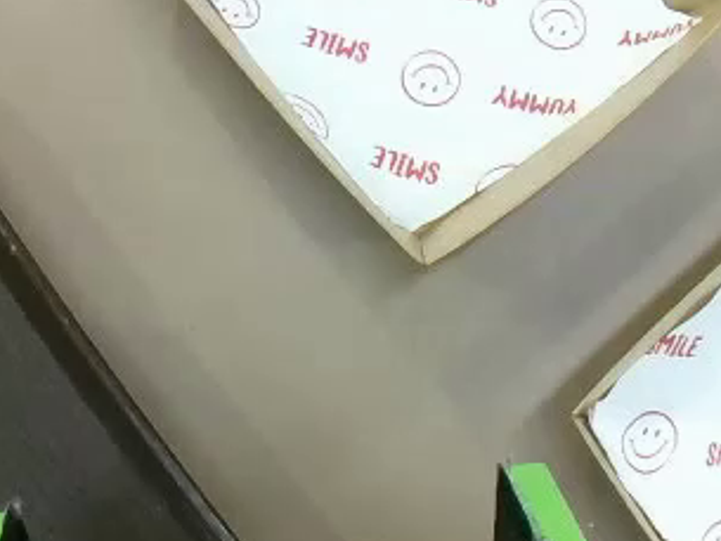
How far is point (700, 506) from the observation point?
0.791 ft

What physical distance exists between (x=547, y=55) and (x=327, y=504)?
0.493 feet

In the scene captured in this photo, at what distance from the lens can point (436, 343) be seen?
24.7 cm

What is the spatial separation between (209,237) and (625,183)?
0.127m

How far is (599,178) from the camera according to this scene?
0.252 meters

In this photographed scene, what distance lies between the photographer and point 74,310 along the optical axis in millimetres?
249

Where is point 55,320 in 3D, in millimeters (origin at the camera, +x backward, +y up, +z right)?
(-242, -15, -90)

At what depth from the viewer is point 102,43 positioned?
257 millimetres

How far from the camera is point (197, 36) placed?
25.7cm

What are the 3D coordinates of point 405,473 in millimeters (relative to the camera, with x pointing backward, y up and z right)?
(-243, -59, 14)

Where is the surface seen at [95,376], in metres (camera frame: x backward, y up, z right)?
(-0.241, -0.032, -0.077)

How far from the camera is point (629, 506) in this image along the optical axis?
0.223 meters

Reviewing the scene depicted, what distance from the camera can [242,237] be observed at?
0.250 meters

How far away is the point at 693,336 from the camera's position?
24.7cm

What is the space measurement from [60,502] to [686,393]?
189 mm

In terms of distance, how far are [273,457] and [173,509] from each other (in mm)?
33

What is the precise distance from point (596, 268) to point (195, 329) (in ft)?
0.395

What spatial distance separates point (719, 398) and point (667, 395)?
1.8cm
